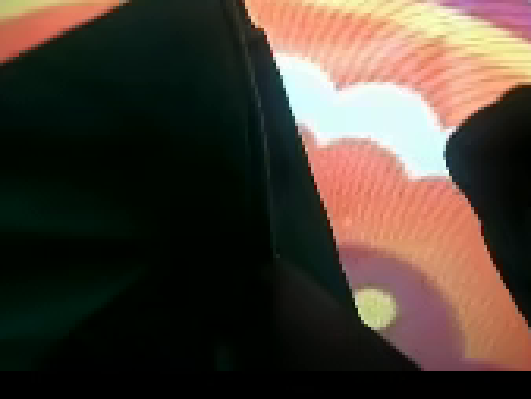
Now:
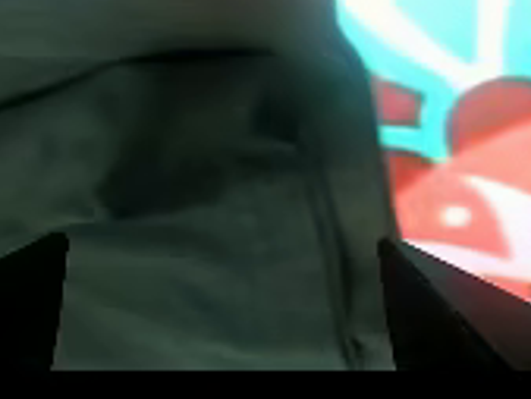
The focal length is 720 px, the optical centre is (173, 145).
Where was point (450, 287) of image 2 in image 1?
on the gripper
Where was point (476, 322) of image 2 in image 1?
on the gripper
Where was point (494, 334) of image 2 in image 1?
on the gripper
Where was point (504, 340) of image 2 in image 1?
on the gripper
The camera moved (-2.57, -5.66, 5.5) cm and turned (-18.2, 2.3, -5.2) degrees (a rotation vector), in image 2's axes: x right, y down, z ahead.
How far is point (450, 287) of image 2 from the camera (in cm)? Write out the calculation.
Match in image 1: it moves with the camera, so can't triangulate
Depth ≈ 13.6 cm
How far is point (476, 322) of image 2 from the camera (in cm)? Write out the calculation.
Match in image 1: it moves with the camera, so can't triangulate
Depth ≈ 12.5 cm
